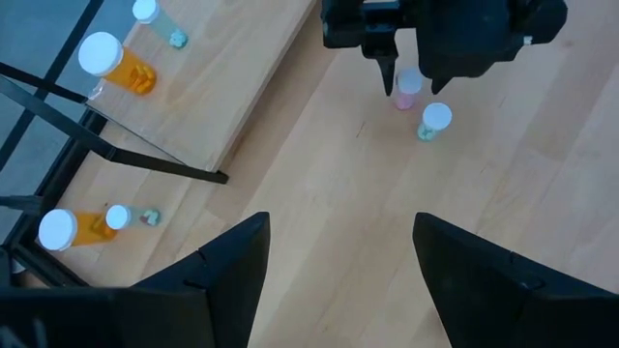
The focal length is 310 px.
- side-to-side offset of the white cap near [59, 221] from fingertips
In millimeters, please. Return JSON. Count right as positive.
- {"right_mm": -293}
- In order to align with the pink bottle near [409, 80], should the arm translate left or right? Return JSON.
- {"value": "right"}
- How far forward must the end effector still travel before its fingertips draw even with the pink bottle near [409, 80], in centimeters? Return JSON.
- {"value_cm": 22.4}
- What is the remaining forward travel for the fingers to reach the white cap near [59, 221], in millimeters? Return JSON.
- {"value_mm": 209}
